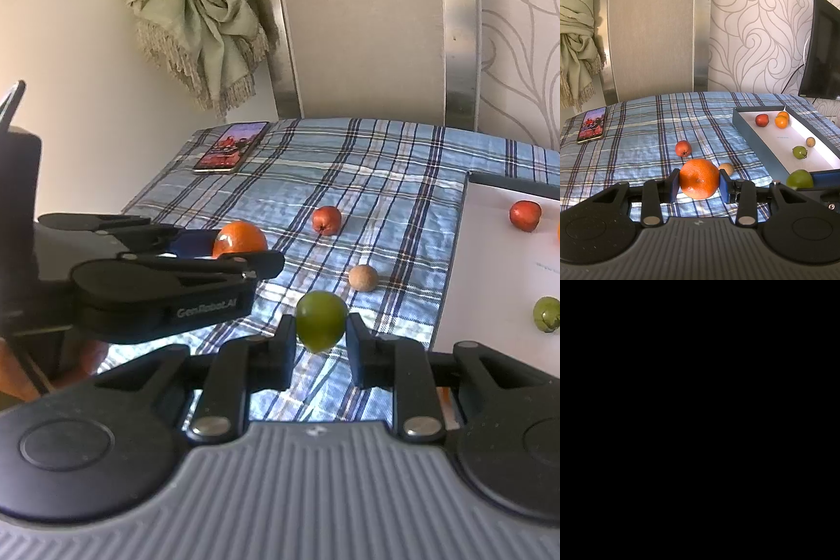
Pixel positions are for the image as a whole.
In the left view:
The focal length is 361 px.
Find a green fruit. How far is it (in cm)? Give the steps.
Pixel: (321, 320)
Edges: (322, 290), (322, 351)
Apparent size = 351 - 290 = 61 px
True size ~ 2.6 cm
Depth = focal length * true size / apparent size = 361 * 2.6 / 61 = 15.4 cm
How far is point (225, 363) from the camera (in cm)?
7.9
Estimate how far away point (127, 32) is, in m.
0.498
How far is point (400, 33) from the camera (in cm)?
51.2
